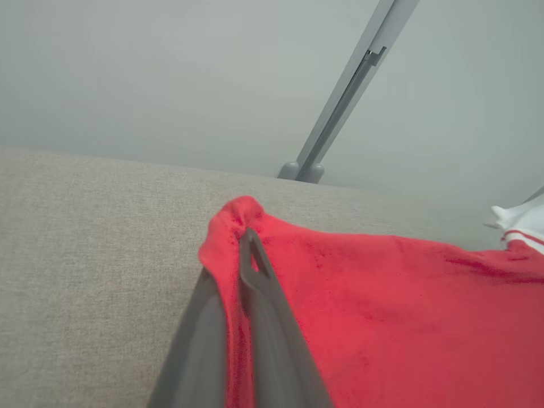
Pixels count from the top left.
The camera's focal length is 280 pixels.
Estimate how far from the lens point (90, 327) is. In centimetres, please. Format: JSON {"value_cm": 12.7}
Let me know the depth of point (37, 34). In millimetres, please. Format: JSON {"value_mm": 333}
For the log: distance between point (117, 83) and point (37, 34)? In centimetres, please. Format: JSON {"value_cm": 11.3}
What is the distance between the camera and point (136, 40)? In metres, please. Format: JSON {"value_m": 0.387}
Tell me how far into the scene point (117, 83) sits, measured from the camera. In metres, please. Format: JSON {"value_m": 0.412}
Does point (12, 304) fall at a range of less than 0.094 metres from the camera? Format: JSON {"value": false}
